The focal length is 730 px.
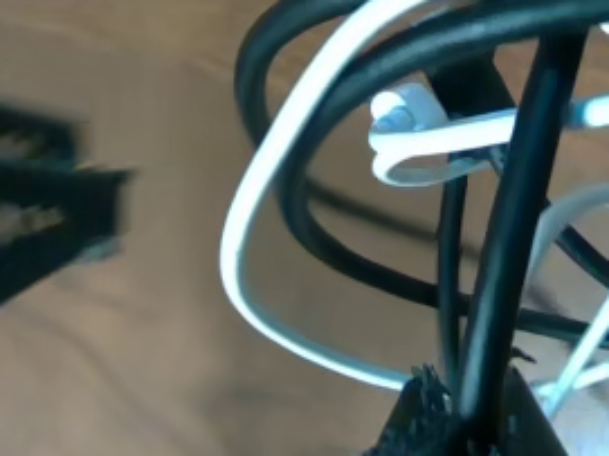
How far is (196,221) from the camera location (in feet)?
1.798

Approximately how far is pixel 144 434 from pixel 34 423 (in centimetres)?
14.6

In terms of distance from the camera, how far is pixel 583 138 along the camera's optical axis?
0.350 metres

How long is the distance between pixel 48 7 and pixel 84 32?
6.9cm

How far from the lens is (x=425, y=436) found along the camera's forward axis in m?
0.074

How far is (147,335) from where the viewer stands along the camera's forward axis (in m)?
0.579

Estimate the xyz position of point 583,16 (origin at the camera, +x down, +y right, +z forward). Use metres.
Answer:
(-0.022, 0.029, 0.070)

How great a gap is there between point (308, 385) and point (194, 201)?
0.165 meters

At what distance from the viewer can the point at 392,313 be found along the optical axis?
0.428 m

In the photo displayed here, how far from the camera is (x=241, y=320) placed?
51.2 cm

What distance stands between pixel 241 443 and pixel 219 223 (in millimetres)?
148

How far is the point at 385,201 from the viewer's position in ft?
1.422

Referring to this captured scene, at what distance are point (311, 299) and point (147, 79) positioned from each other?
0.241 meters

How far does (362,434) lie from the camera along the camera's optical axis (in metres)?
0.439

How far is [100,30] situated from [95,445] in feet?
1.102

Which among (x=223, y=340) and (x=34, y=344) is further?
(x=34, y=344)

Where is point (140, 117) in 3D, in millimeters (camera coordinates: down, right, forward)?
(-88, -125, 601)

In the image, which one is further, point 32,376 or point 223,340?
point 32,376

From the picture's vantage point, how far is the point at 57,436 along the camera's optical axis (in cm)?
65.0

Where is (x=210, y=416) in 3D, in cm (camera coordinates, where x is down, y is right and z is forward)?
(12.7, -6.1, 52.9)
